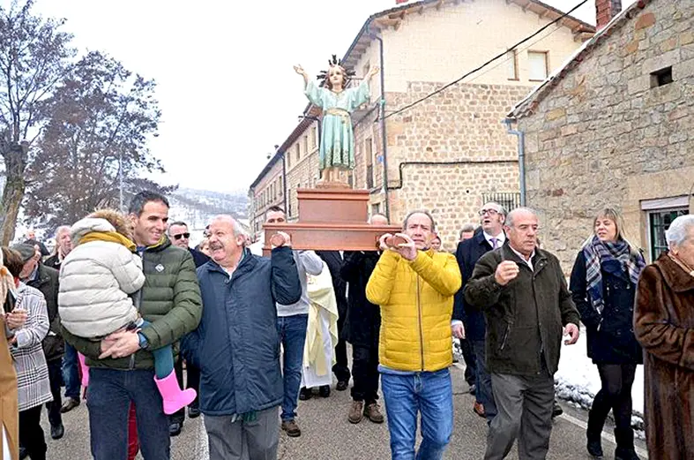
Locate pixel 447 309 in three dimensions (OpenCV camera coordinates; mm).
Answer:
(660, 521, 3430)

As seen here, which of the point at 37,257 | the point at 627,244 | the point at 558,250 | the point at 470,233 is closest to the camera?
the point at 627,244

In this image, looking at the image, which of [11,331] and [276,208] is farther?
[276,208]

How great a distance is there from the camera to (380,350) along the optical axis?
3.47m

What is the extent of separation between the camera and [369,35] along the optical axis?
17.3 meters

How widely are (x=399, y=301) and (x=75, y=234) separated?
6.29ft

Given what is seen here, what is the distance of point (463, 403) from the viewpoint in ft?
18.1

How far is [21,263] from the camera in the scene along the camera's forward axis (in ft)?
12.3

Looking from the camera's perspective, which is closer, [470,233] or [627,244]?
[627,244]

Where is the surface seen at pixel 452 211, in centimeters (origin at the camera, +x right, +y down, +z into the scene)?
(349, -61, 1723)

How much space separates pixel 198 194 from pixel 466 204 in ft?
97.2

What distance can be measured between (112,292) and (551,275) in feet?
8.86

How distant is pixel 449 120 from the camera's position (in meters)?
17.5

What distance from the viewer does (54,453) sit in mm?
4512

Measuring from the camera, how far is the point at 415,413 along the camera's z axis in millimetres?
3350

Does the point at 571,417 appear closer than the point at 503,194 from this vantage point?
Yes

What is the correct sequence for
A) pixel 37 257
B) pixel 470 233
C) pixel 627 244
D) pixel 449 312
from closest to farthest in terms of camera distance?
pixel 449 312 < pixel 627 244 < pixel 37 257 < pixel 470 233

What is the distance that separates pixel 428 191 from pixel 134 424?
1478cm

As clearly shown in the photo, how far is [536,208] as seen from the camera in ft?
34.2

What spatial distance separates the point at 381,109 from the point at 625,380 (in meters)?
14.1

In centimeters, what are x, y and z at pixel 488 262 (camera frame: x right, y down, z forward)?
(97, 22, 355)

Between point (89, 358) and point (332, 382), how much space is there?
3950 mm

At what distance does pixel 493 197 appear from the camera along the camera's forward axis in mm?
17578
